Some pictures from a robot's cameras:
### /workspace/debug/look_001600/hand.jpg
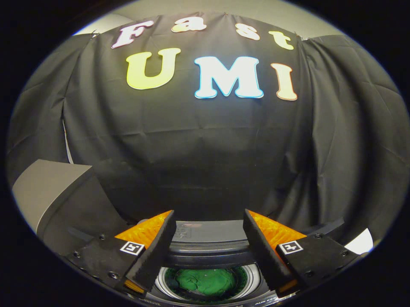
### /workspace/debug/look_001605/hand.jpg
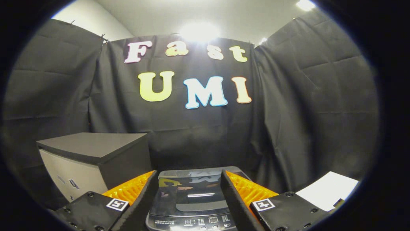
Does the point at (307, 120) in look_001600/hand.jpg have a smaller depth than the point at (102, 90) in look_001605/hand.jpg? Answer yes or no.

Yes.

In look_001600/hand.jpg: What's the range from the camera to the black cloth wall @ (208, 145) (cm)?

73 cm.

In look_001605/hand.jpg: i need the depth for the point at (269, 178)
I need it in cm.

91 cm.

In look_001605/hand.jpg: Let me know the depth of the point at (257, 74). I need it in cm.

123 cm.

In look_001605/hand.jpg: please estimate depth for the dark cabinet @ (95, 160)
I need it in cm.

15 cm.

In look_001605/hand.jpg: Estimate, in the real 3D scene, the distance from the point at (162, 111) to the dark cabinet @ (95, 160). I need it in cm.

87 cm.

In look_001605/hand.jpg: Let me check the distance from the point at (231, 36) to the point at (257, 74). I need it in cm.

202 cm.

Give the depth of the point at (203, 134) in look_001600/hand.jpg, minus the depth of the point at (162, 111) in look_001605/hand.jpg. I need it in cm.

-29 cm.

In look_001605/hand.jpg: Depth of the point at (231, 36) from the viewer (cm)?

244 cm.

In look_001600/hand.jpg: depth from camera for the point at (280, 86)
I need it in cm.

64 cm.

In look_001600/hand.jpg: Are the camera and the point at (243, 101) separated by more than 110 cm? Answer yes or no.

No.

